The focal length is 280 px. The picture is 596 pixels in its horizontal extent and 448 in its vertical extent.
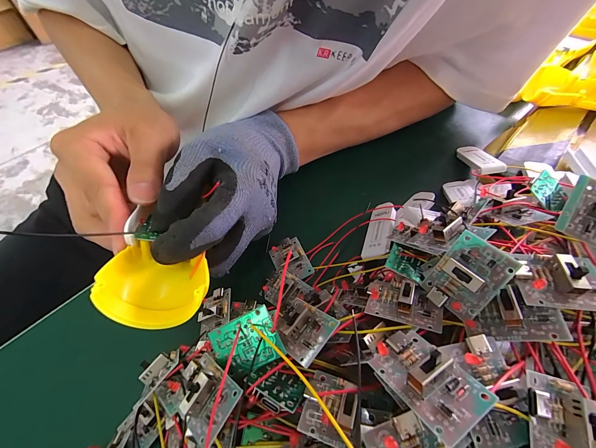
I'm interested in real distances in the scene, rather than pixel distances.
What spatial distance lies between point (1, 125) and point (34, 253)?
1.873m

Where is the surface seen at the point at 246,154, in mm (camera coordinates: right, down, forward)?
(-35, -48, 190)

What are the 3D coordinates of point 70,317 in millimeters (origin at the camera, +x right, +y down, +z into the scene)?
(-170, 69, 207)

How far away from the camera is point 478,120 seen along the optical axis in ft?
1.051

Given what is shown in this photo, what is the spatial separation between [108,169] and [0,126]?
2124 mm

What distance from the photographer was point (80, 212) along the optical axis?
178 mm

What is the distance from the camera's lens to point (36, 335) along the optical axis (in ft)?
0.655

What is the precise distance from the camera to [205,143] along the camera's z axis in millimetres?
186

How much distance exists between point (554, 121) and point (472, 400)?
0.320m

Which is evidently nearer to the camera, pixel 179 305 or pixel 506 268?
pixel 506 268

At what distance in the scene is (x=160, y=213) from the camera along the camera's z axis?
16.2cm

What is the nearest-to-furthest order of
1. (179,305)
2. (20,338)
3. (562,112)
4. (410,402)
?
(410,402)
(179,305)
(20,338)
(562,112)

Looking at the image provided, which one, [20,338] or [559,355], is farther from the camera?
[20,338]

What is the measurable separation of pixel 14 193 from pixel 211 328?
5.462 feet

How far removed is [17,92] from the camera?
1.741 metres

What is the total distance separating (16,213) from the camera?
1201 mm

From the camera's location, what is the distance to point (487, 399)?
9.0 cm

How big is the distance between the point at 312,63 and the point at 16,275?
1.434ft

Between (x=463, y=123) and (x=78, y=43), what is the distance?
1.359 ft

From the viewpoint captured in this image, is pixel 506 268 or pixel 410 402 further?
pixel 506 268

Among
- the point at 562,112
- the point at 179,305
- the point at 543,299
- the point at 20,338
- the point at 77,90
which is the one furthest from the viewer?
the point at 77,90

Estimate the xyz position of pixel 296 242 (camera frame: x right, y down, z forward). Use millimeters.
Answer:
(-1, 15, 227)

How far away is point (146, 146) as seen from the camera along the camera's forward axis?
0.614 ft
